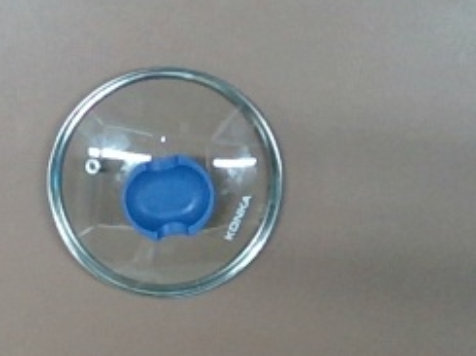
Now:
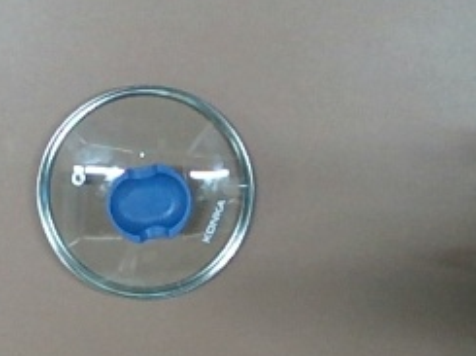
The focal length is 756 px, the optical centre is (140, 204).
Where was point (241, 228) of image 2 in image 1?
[267, 225]
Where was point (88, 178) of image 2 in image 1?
[103, 165]
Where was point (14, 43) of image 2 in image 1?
[28, 16]
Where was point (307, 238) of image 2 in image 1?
[338, 237]
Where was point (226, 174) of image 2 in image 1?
[253, 163]
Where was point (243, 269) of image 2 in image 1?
[268, 268]
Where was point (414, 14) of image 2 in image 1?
out of view
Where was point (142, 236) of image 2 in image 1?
[160, 233]
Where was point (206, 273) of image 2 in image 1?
[228, 271]
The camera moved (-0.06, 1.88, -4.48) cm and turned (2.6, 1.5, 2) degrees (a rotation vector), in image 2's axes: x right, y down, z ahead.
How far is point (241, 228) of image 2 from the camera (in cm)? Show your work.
Same point in image 1: (267, 225)
Lens distortion: small
Corrected for the turn = (267, 225) rotated by (-2.6, -1.5, -2) degrees = (248, 255)
Shift in y = 255 - 228 = 27 px
Pixels from centre = 255 - 204 = 51 px
Depth = (focal length * move down - pixels from centre * move ahead) / shift = (756 * 1.88 - 51 * (-4.48)) / 27 = (1421.28 - (-228.48)) / 27 = 1649.76 / 27 = 61.1 cm
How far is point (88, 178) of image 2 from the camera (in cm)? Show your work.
Same point in image 1: (103, 165)
Lens distortion: small
Corrected for the turn = (103, 165) rotated by (-2.6, -1.5, -2) degrees = (82, 201)
Shift in y = 201 - 178 = 23 px
Pixels from centre = 201 - 204 = -3 px
Depth = (focal length * move down - pixels from centre * move ahead) / shift = (756 * 1.88 - (-3) * (-4.48)) / 23 = (1421.28 - 13.44) / 23 = 1407.84 / 23 = 61.2 cm
